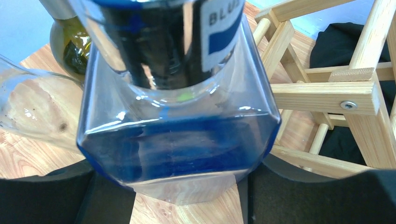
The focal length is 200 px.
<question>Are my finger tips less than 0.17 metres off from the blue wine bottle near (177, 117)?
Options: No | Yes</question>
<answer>Yes</answer>
